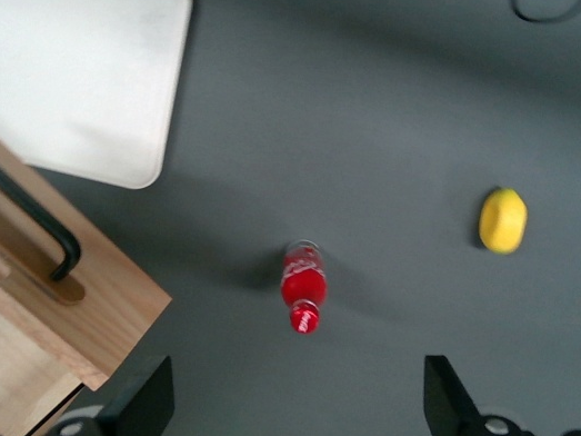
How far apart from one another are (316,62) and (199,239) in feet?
0.92

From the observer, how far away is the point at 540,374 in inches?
25.04

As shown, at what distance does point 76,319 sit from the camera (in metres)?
0.31

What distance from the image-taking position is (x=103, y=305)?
335 millimetres

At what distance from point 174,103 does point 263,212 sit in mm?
179

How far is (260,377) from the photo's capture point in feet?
2.12

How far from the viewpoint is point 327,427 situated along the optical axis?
2.180 feet

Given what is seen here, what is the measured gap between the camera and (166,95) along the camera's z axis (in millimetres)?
550

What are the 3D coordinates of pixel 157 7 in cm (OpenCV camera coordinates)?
(-16.0, -25.4, 52.5)

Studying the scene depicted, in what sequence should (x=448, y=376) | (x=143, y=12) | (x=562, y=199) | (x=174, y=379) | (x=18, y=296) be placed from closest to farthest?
(x=448, y=376) → (x=18, y=296) → (x=143, y=12) → (x=562, y=199) → (x=174, y=379)

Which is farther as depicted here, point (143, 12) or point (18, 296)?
point (143, 12)

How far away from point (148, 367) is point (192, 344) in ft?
1.72

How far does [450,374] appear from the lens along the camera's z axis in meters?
0.12

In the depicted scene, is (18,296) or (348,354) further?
(348,354)

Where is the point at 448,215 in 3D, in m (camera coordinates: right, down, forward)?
(0.219, -0.004, 0.580)

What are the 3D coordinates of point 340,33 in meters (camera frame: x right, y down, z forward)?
(0.063, -0.229, 0.527)

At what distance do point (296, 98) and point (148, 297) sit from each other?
0.999 feet

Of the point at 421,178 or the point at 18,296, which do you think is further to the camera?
the point at 421,178

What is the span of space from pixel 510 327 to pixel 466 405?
0.60 m

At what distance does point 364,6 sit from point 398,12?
4.2 cm

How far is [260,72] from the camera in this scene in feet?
1.77

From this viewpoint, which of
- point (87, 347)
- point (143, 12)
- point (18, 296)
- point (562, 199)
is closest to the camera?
point (18, 296)

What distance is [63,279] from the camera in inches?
12.41
